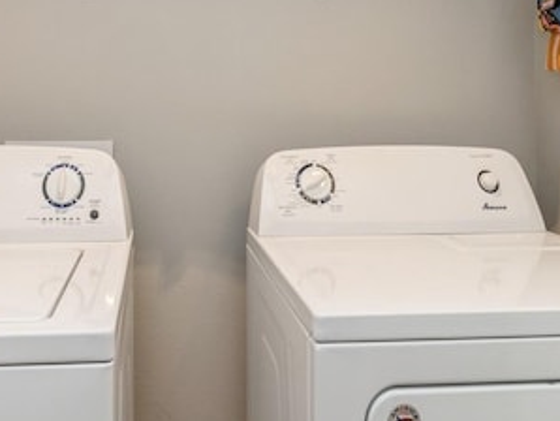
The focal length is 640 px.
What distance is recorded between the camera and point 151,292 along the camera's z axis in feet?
5.83

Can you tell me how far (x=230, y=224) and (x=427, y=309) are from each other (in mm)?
903

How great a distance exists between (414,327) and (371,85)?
103 cm

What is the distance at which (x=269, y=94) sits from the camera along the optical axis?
179cm

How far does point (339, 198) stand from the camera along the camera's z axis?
5.08ft

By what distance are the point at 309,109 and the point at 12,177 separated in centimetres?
83

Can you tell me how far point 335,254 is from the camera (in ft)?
4.39

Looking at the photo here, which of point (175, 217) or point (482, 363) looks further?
point (175, 217)

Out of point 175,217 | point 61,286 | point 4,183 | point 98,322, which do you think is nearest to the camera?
point 98,322

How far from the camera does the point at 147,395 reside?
181 cm

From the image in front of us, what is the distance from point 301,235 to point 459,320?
1.91ft

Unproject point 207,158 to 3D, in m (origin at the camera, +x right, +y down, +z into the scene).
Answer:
(-0.20, -0.15, 1.77)

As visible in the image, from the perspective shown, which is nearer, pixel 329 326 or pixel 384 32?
pixel 329 326

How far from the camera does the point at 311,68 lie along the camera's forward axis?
180cm

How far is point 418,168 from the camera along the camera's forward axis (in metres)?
1.62

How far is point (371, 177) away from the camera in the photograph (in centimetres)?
158

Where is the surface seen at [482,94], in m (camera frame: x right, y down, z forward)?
(0.57, -0.34, 1.92)

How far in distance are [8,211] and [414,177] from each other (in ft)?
3.14

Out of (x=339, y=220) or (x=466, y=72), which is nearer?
(x=339, y=220)

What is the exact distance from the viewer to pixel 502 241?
1.53 m

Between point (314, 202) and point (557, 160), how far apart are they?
767 millimetres

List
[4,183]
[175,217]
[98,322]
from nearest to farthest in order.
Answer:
[98,322]
[4,183]
[175,217]

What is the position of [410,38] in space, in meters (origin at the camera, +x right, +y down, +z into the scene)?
(0.37, -0.49, 1.86)
